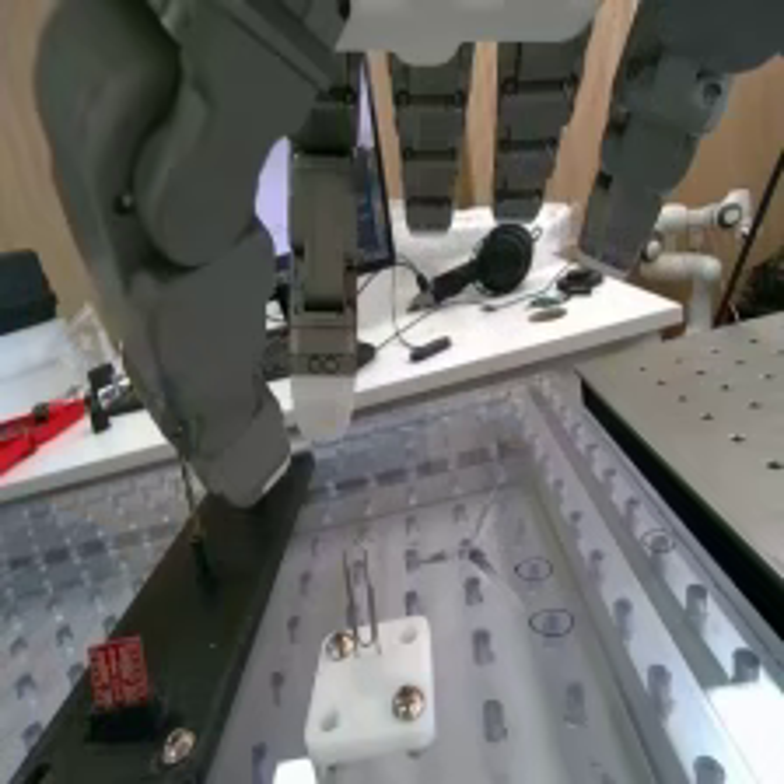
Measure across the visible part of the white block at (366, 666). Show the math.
True span ≈ 3.9 cm
Endpoints: (320, 666), (432, 666)
Span in pixels = 432 - 320 = 112 px
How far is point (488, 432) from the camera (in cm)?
30.2
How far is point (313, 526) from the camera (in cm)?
25.5
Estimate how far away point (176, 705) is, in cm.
16.4
